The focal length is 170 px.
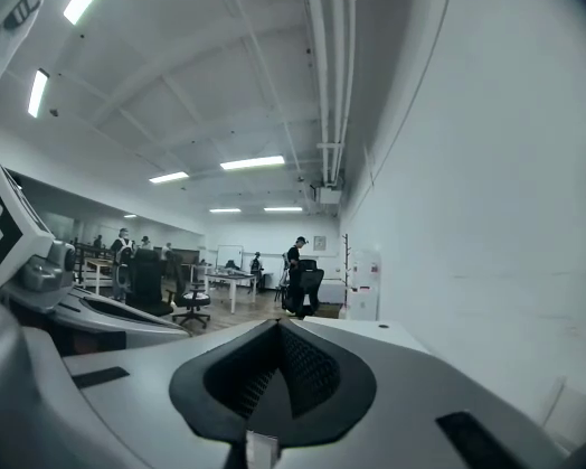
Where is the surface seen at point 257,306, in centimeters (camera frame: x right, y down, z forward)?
(-85.0, 175.8, 389.7)

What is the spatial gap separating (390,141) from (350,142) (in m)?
1.919

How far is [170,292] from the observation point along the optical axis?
1.827 meters

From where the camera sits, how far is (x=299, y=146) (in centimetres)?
326.6

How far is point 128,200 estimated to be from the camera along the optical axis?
3.394 metres

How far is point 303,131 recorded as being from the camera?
9.445 ft

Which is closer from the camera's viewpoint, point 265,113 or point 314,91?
point 314,91

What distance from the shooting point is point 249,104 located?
2284mm

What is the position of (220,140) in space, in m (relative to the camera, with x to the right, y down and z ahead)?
(-1.445, -1.920, 3.002)

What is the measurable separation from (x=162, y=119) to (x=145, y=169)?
208.5 centimetres

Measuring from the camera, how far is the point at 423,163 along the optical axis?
894 millimetres

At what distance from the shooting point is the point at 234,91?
6.625 feet

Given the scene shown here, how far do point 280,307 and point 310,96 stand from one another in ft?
14.351

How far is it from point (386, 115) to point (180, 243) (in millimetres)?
5520

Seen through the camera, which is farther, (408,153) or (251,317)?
(251,317)

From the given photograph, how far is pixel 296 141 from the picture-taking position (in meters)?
3.135

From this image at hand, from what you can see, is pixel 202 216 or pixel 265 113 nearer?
pixel 265 113
